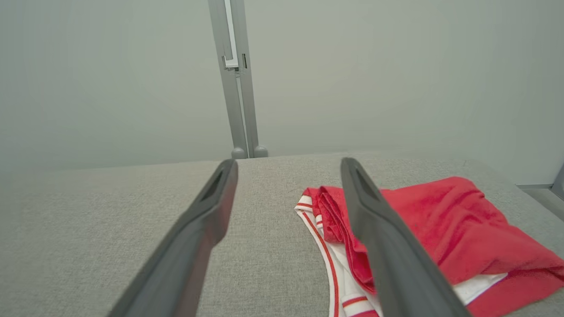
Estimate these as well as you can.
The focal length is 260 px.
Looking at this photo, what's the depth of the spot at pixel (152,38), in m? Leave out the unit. 0.610
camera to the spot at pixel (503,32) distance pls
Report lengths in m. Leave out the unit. 0.620
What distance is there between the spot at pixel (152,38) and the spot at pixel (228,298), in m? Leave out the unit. 0.619
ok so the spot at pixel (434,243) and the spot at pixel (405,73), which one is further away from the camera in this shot spot at pixel (405,73)
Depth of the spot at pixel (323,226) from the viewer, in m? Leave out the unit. 0.280
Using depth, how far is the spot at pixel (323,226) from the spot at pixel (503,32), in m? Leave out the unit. 0.725
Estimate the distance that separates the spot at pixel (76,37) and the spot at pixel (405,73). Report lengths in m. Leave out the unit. 0.833
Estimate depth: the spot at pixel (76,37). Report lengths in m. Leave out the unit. 0.599
